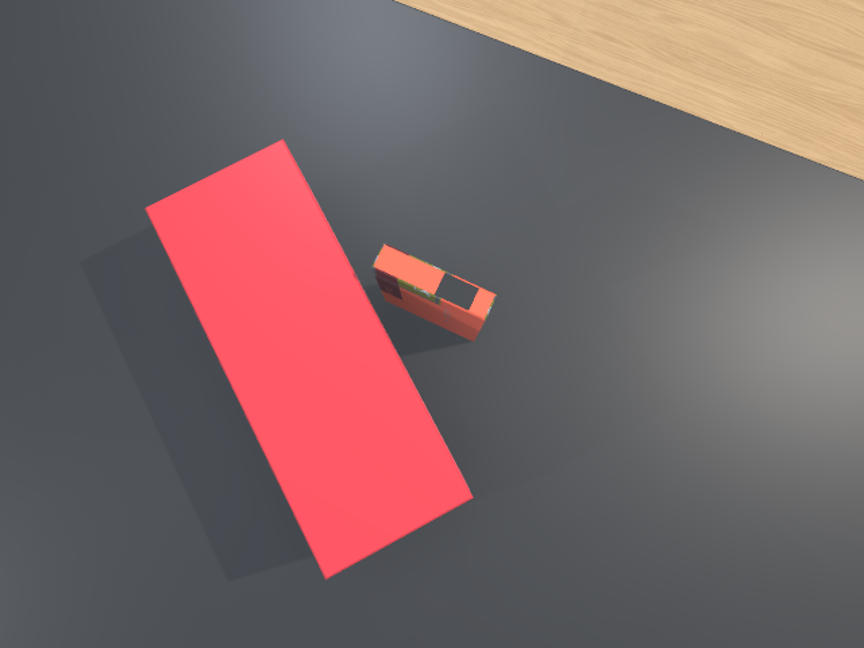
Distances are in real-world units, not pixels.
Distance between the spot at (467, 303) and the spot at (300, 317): 7.6 cm
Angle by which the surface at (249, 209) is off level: 0 deg
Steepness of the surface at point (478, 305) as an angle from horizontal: 1 deg
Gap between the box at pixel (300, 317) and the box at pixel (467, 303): 0.8 cm
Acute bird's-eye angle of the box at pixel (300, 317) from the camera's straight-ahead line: 26 deg
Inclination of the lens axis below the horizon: 82 deg
